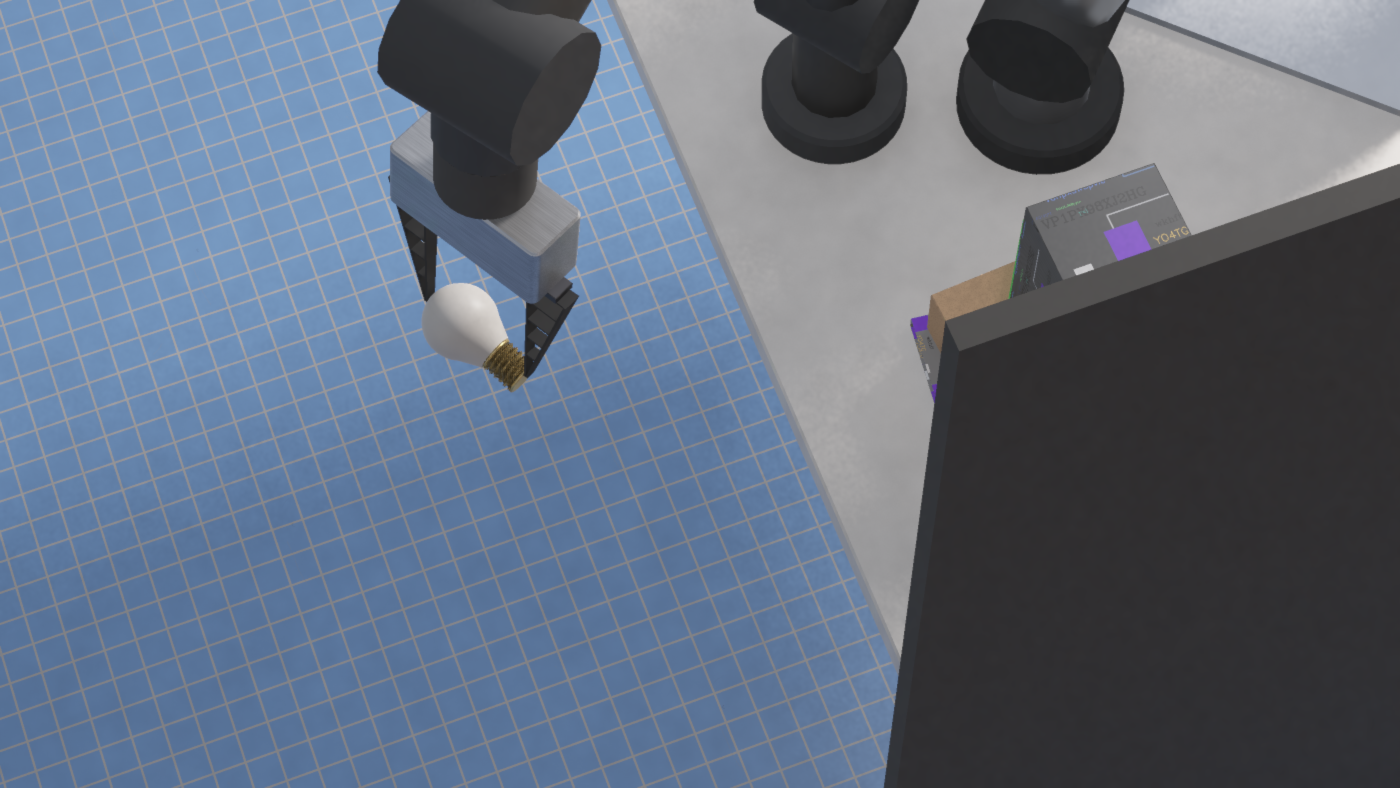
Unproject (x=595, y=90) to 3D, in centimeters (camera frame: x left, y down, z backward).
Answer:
(11.8, -34.2, -340.5)

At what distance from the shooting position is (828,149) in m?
2.366

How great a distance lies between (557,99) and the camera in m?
1.727

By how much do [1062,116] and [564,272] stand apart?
62.6cm

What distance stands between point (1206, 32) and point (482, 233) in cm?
82.2

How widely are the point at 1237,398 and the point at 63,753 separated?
1.588 metres

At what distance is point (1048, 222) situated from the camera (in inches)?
82.03

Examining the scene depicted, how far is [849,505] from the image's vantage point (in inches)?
89.16

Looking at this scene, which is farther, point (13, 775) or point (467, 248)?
point (13, 775)

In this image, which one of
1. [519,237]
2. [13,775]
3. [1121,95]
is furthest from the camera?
[13,775]

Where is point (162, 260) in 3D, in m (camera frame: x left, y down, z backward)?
(0.590, -0.147, -3.318)

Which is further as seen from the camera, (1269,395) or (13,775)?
(13,775)

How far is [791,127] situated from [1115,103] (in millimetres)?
255

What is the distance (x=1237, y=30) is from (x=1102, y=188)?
0.398 meters

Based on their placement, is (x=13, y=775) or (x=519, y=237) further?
(x=13, y=775)

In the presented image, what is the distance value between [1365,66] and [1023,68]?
1.059 ft

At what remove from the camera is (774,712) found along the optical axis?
3.083 meters

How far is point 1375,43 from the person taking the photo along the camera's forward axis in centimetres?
242.3

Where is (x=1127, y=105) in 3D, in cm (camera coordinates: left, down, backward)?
(-34.1, -23.0, -241.1)

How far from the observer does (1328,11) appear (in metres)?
2.437

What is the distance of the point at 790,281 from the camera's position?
234.7 cm

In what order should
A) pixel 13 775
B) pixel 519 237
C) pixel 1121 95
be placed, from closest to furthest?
1. pixel 519 237
2. pixel 1121 95
3. pixel 13 775

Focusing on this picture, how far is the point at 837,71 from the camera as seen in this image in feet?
7.571
